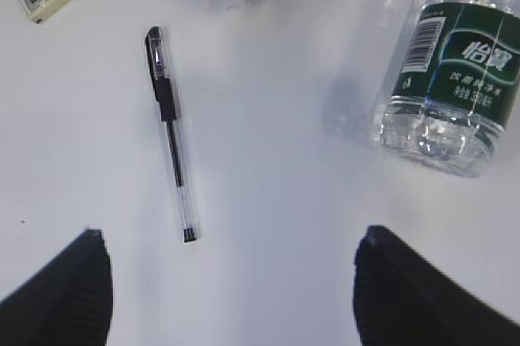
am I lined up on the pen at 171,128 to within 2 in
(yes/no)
no
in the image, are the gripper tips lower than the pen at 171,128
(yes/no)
yes
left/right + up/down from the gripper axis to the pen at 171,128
left by 3.7 cm, then down by 7.0 cm
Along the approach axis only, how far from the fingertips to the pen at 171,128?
22.7 cm
